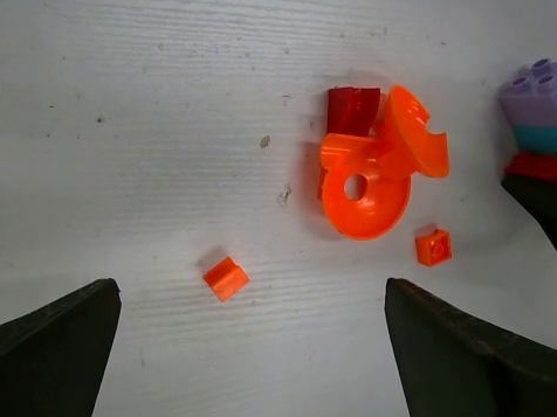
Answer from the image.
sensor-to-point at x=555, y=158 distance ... 9.8in
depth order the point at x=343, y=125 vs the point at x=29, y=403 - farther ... the point at x=343, y=125
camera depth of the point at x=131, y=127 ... 7.3in
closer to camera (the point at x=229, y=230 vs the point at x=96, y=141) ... the point at x=96, y=141
